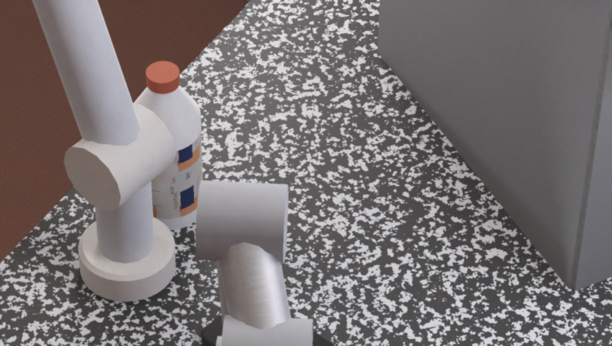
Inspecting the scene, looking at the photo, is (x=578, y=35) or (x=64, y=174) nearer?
(x=578, y=35)

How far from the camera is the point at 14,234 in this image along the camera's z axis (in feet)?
10.445

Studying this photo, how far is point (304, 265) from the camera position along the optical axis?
1965mm

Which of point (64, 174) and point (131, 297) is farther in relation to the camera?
point (64, 174)

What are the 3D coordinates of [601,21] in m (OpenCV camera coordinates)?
(0.241, -0.123, 1.734)

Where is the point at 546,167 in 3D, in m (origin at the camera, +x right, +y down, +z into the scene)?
(0.216, -0.005, 1.910)

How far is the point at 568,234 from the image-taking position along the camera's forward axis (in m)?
1.913

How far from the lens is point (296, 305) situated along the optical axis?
6.330ft

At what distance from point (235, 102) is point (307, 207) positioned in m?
0.165

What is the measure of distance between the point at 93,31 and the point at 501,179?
0.447 metres

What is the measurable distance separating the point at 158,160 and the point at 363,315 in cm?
23.9

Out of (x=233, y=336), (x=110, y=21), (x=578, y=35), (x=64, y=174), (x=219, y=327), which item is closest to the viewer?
(x=233, y=336)

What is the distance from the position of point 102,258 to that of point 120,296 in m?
0.038

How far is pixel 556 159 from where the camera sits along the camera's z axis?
1.888 m

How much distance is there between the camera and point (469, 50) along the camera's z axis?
1980 millimetres

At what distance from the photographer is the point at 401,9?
2093 millimetres

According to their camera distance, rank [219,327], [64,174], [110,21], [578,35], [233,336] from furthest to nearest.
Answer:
[110,21], [64,174], [219,327], [578,35], [233,336]

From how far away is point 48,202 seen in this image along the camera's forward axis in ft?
10.610

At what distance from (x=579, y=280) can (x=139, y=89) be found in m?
1.587

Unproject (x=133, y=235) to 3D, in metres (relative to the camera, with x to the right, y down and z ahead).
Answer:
(-0.153, 0.056, 1.894)

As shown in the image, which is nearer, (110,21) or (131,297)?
(131,297)

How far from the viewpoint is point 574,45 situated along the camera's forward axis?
70.39 inches

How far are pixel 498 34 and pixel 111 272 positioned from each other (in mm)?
408
